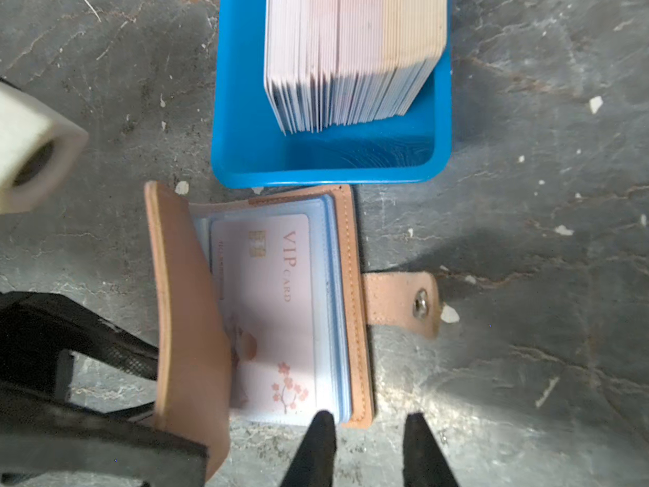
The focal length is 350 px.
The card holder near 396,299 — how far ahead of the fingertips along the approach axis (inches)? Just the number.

2.6

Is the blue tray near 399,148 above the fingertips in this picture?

yes

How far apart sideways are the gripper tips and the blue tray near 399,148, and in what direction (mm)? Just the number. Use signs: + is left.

-11

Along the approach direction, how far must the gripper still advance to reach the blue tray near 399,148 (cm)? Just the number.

9.8

